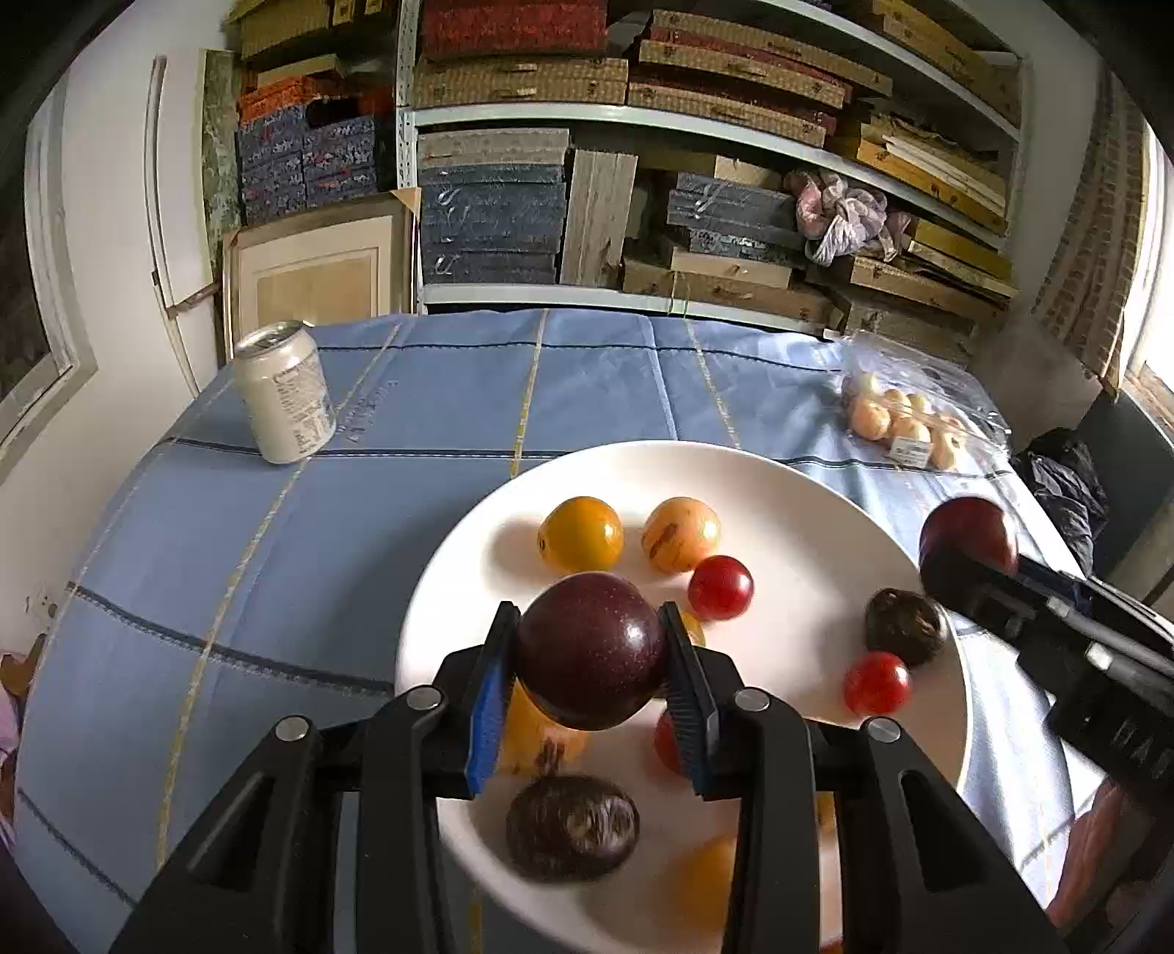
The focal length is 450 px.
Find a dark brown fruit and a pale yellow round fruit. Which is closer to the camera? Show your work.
Dark brown fruit: pixel (588, 657), depth ≈ 9.0 cm
Pale yellow round fruit: pixel (682, 531), depth ≈ 20.7 cm
Depths: 9.0 < 20.7
Closer: dark brown fruit
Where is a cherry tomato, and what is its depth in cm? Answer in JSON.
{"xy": [878, 687], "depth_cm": 15.1}
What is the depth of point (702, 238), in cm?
101.5
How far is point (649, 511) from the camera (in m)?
0.245
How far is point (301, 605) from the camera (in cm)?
19.5
